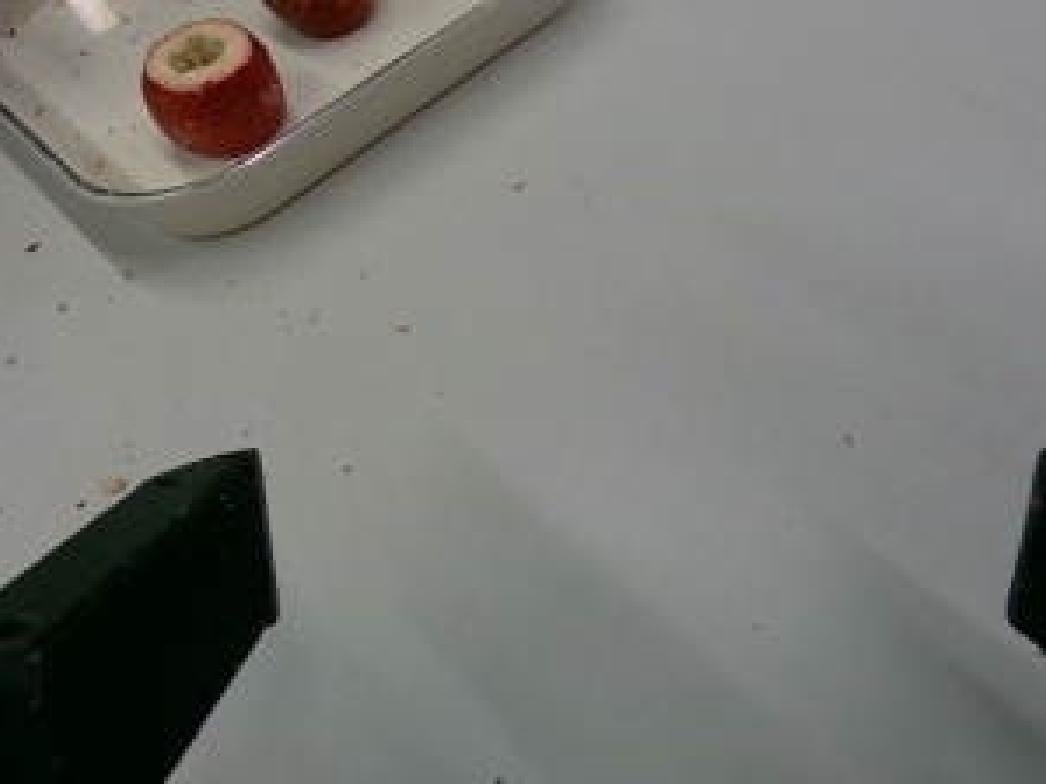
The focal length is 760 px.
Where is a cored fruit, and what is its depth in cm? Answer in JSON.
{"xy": [211, 82], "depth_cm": 16.7}
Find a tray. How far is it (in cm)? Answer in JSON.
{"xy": [54, 75], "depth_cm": 21.1}
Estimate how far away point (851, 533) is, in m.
0.121
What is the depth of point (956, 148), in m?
0.163
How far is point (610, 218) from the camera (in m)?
0.163
